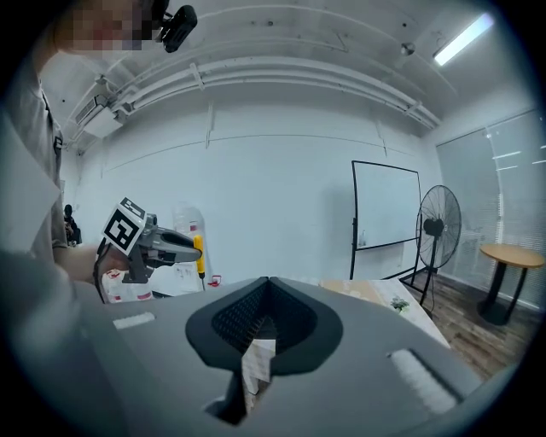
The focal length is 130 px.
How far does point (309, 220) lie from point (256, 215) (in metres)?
0.58

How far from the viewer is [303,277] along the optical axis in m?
0.83

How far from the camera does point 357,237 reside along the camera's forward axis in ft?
3.57

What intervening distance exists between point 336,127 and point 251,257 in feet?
6.32

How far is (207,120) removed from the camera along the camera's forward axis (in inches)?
53.30

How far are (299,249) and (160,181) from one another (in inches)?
76.27

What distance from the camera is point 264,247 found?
1.38m

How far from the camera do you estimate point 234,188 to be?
1369mm

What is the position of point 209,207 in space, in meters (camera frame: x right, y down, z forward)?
(-0.705, -0.085, 1.368)

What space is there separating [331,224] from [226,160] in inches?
54.91

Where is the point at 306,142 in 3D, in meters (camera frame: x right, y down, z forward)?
(0.407, -0.853, 1.376)

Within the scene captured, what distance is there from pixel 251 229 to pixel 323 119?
164.8 cm

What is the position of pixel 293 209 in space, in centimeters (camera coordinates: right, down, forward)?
(22.7, -6.4, 138.0)

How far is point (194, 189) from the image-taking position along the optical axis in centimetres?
136.1

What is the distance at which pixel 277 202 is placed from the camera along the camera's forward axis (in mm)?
1377

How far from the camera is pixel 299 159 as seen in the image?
1375mm

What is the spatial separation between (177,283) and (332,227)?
1.82 meters

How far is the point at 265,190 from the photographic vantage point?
1.37m
